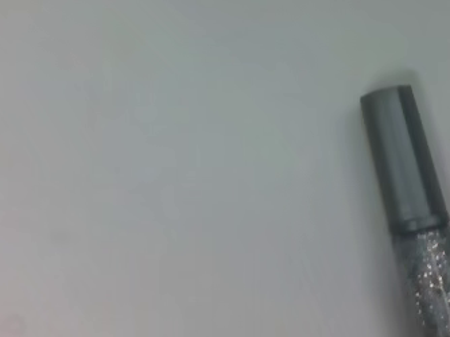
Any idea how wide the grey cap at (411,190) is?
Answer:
0.013 metres or so.
